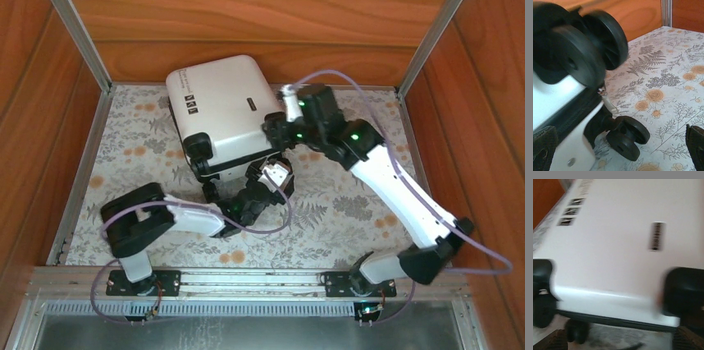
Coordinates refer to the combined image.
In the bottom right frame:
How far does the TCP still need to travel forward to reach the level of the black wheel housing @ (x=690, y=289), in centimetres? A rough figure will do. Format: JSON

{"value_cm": 10}

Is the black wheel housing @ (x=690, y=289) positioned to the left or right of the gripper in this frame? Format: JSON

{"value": "right"}

